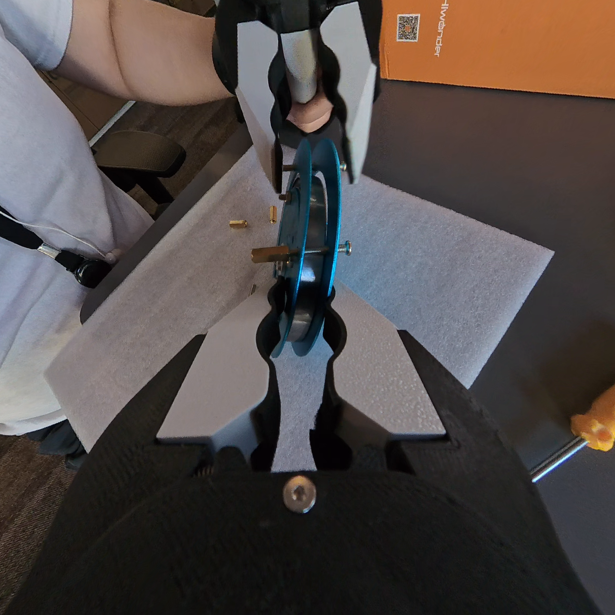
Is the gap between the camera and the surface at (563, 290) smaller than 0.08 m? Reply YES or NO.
NO
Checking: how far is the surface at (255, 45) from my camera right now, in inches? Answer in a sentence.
In this image, the depth of the surface at (255, 45) is roughly 6.3 in.
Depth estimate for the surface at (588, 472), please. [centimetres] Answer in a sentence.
Measured from the camera, the surface at (588, 472) is 14.3 cm away.
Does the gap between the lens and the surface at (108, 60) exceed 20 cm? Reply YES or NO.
YES
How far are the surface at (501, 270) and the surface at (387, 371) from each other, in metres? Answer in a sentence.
The surface at (501, 270) and the surface at (387, 371) sit about 0.157 m from each other.
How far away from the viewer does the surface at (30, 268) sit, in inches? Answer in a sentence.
The distance from the camera to the surface at (30, 268) is 9.5 in.
